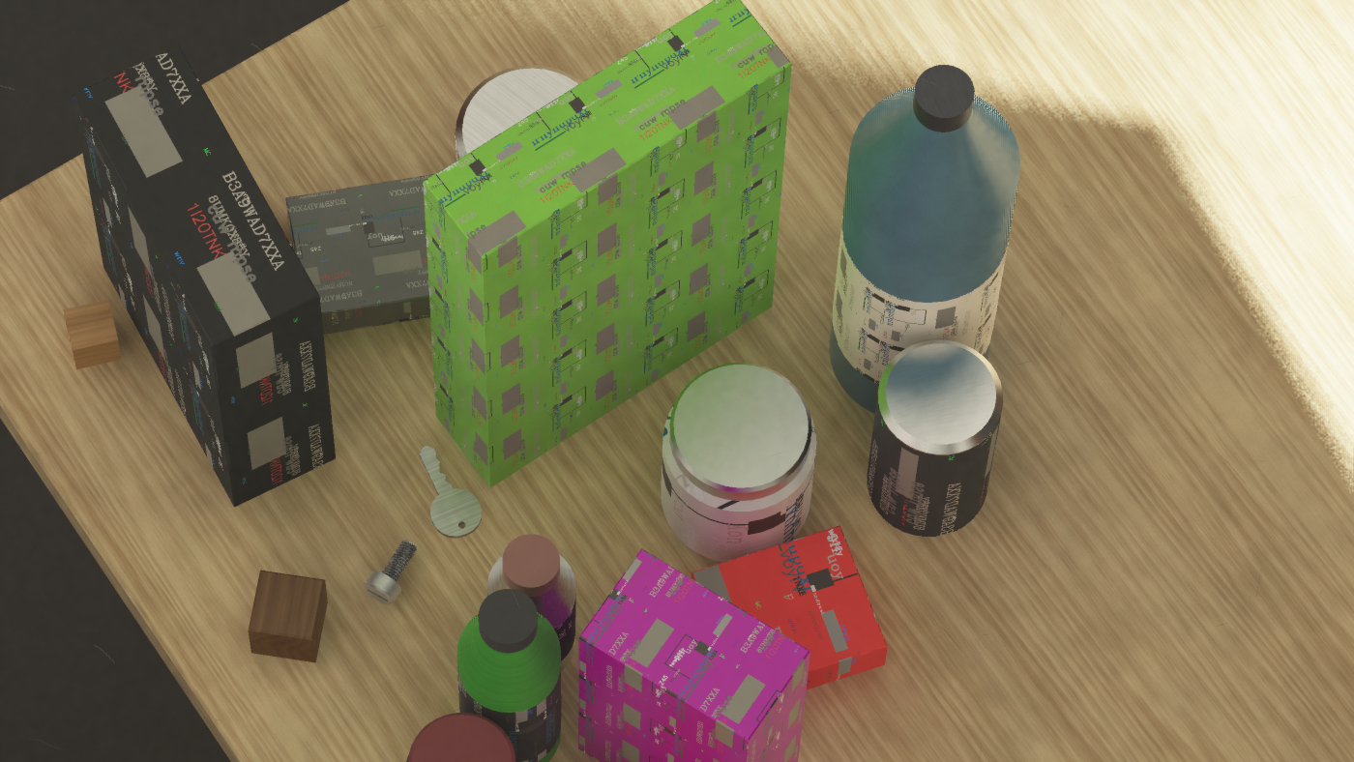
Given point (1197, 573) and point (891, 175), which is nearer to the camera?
point (891, 175)

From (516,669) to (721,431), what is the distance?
0.187 meters

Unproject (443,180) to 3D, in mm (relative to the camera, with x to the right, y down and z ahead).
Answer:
(-116, -100, 2692)

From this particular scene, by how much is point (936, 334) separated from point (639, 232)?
0.603ft

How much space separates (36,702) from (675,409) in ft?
2.843

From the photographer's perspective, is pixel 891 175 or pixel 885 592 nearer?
pixel 891 175

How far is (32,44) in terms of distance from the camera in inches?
149.03

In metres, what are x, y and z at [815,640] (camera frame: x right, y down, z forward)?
(0.074, 0.138, 2.879)

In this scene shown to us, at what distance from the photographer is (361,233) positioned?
2.972m

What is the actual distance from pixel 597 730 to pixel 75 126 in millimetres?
1060

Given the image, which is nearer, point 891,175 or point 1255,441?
point 891,175

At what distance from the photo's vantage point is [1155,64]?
3056mm

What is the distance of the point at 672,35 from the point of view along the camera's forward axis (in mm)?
2728

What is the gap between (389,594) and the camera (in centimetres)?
289.8

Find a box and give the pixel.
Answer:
(606,237)

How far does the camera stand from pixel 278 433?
2.878 m

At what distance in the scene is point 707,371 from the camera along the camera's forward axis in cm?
286.6

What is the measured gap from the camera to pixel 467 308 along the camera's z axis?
108.65 inches
